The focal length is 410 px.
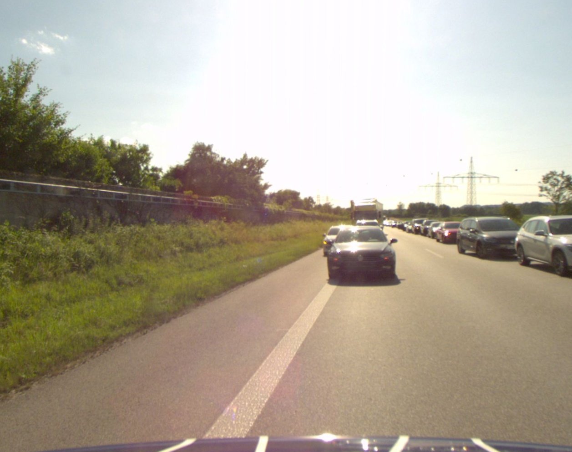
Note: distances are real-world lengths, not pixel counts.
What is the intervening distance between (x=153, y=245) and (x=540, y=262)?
1200 cm

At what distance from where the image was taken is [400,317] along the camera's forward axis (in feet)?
23.9

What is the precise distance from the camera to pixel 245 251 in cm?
2109

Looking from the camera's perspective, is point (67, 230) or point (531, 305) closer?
point (531, 305)

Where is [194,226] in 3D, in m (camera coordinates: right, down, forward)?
(-4.35, 0.06, 19.09)

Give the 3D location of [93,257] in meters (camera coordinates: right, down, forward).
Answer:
(-5.23, 0.85, 10.91)

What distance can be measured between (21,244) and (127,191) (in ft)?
19.2

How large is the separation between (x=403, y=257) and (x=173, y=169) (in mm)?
16133

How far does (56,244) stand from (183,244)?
6.43 metres

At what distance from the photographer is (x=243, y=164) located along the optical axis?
1326 inches

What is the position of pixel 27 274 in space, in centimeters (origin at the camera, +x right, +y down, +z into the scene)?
(-568, 106, 873)

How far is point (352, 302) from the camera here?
28.6 feet

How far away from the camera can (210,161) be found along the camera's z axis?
26054 millimetres

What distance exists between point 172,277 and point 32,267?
431 centimetres

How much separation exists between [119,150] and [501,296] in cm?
1516

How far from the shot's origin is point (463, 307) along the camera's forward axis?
811 cm

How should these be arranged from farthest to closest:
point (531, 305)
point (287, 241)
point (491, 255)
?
point (287, 241)
point (491, 255)
point (531, 305)

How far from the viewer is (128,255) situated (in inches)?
494

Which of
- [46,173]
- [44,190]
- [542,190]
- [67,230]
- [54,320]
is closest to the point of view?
[54,320]

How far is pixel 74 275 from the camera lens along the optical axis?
9899 mm

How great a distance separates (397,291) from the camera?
32.5 ft

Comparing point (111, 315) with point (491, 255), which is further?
point (491, 255)
